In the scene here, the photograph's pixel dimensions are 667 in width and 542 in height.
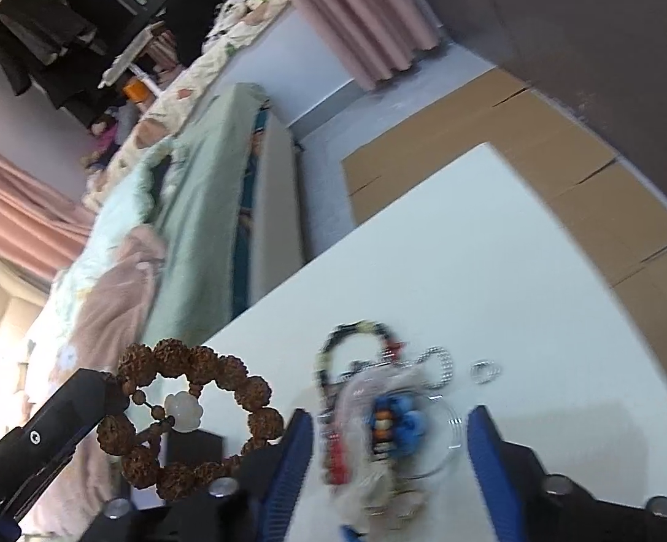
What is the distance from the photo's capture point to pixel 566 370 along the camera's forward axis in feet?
0.503

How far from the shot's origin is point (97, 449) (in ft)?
1.356

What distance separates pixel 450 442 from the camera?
0.578ft

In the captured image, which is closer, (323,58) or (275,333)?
(275,333)

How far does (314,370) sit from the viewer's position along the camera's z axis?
10.67 inches

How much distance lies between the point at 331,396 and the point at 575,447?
0.514ft

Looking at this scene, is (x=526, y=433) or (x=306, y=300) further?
(x=306, y=300)

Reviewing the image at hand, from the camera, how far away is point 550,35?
0.619 metres

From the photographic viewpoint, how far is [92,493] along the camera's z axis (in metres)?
0.379

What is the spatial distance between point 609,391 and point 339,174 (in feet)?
4.241

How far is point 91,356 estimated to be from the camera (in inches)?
21.34

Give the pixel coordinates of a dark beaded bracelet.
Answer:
(354, 347)

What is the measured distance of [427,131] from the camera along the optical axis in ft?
3.779

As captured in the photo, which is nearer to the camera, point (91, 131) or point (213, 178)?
point (213, 178)

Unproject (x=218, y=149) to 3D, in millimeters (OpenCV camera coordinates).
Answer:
(-319, -334, 963)

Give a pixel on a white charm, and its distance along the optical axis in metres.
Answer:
(183, 411), 0.158 metres

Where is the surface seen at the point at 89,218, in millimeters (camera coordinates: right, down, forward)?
(-1411, -341, 1821)

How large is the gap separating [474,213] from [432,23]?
5.093 feet

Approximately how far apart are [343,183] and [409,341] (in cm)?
111.8
